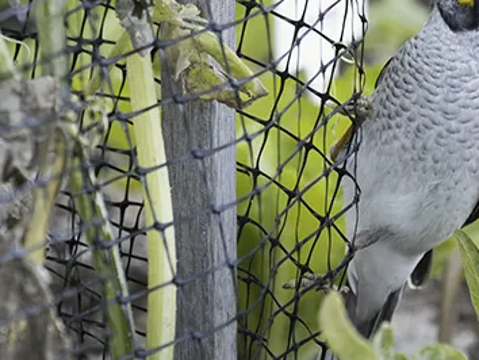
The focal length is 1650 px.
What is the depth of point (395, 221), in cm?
79.3
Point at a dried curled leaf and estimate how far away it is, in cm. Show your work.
Location: (203, 57)
Opposite edges: (154, 4), (246, 104)
Span in the image = √((246 - 154)² + (104 - 4)²) = 136 px
True span ≈ 5.3 cm
Distance = focal length · true span / span in the image = 1650 · 5.3 / 136 = 64.3 cm
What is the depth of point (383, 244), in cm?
82.3
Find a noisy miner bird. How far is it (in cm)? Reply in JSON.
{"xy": [430, 133], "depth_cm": 77.6}
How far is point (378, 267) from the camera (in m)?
0.83
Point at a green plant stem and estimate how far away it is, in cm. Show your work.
Location: (154, 206)
Opposite edges: (144, 57), (168, 357)
Span in the image = √((168 - 144)² + (357 - 57)²) = 301 px
True span ≈ 11.8 cm
Distance = focal length · true span / span in the image = 1650 · 11.8 / 301 = 64.7 cm
